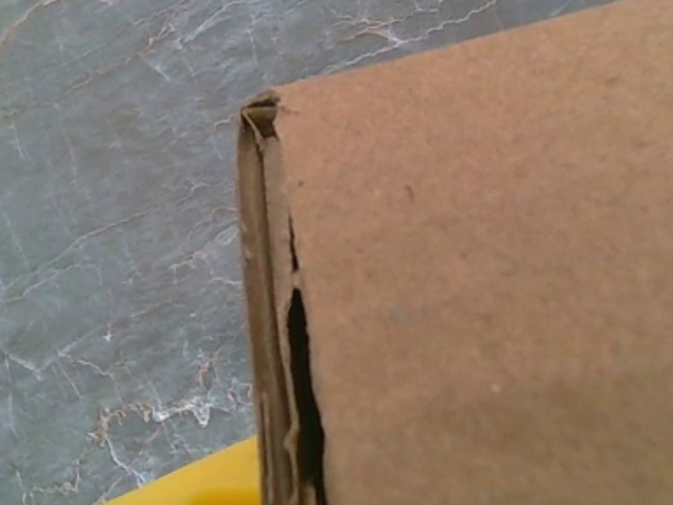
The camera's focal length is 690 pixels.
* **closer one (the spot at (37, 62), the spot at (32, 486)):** spot at (32, 486)
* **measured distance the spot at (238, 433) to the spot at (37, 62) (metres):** 0.163
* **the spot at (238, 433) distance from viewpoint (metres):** 0.209
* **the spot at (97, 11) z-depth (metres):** 0.265
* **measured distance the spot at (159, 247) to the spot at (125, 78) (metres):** 0.069
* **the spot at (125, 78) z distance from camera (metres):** 0.253
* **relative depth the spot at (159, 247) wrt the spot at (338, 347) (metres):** 0.174
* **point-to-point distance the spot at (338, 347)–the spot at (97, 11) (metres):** 0.250
